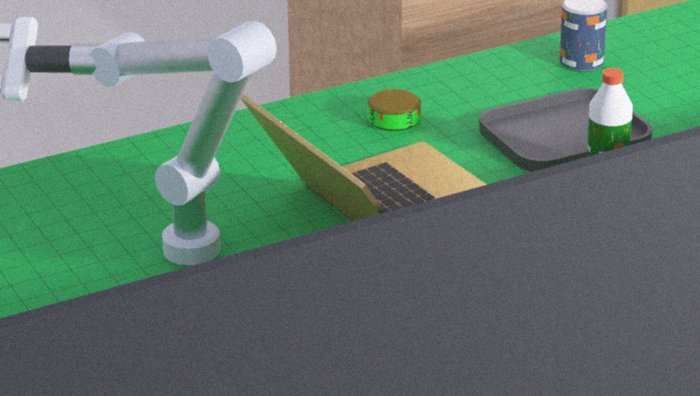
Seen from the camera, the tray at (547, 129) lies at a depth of 10.3 ft.
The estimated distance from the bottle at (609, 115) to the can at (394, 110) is 1.2 ft.
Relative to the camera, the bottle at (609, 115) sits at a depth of 9.6 ft.
